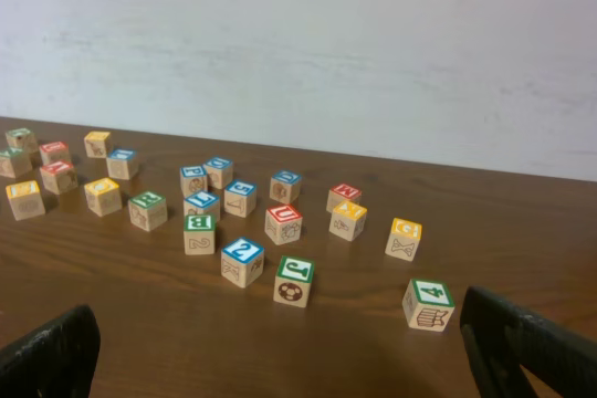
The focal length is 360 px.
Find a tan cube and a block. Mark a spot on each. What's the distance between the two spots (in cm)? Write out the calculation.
Tan cube: pixel (22, 192), depth ≈ 38.9 cm
Block: pixel (428, 303), depth ≈ 29.3 cm
Difference across the image ≈ 41.0 cm
Depth difference = 38.9 − 29.3 = 9.6 cm
Total distance = √(difference across the image² + depth difference²) = √(41.0² + 9.6²) = 42.1 cm
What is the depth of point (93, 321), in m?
0.09
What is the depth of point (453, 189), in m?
0.54
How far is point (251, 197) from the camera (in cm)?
42.8
